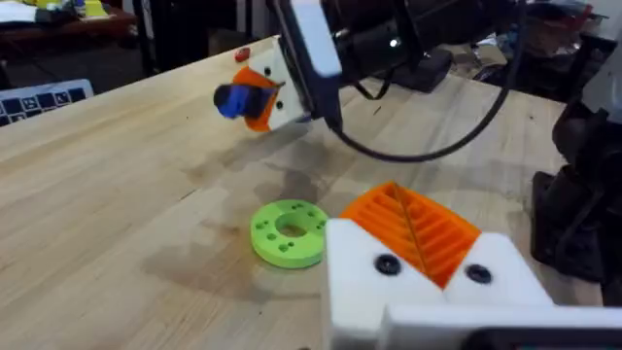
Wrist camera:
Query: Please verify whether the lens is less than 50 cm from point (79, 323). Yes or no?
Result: Yes.
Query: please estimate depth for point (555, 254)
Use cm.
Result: About 39.5 cm.
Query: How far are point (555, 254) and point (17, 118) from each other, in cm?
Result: About 161.5 cm.
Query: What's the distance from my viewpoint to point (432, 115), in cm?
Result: About 69.5 cm.
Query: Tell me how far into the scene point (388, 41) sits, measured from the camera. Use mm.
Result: About 339 mm.
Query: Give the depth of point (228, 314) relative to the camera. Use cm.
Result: About 30.8 cm.
